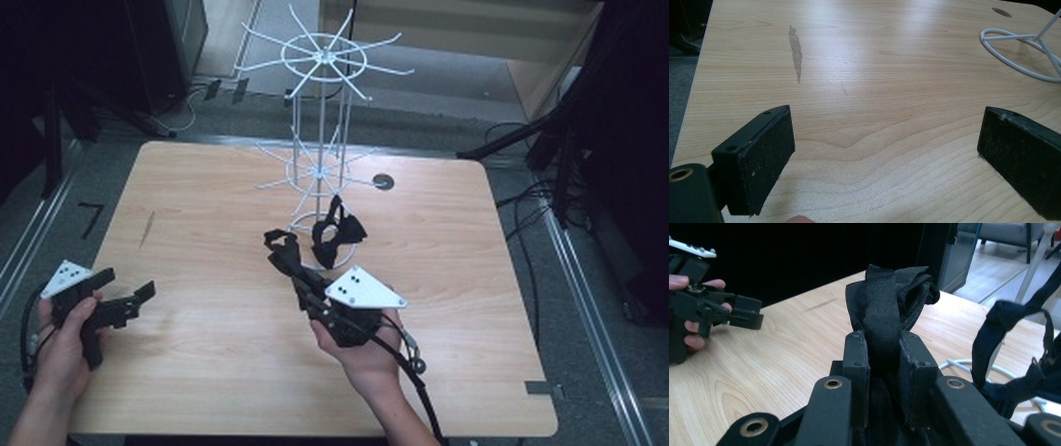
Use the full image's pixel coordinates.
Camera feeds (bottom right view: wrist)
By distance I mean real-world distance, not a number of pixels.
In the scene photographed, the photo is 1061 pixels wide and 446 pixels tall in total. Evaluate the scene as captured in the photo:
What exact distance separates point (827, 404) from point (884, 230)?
4.811 ft

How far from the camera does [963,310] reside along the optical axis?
1.463 ft

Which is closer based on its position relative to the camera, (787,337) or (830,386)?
(830,386)

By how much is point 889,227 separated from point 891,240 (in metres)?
0.075

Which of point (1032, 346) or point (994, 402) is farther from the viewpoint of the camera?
point (1032, 346)

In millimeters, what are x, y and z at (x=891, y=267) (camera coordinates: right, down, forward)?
(172, -431, 1452)

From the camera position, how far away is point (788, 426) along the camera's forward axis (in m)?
0.064

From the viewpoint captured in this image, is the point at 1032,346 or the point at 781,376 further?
the point at 1032,346

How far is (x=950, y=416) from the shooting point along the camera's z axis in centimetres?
6.0

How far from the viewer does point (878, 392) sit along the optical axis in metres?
0.096

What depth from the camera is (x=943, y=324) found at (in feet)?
1.337

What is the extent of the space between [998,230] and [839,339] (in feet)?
9.512

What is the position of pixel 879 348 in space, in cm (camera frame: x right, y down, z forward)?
(0.6, 0.7, 10.1)

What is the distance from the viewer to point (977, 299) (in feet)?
6.062

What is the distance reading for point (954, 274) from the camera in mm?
1700

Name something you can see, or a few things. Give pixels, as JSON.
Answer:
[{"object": "black bow tie", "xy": [887, 302]}]

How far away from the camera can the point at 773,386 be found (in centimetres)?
28.8

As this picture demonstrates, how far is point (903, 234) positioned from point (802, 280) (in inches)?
25.17
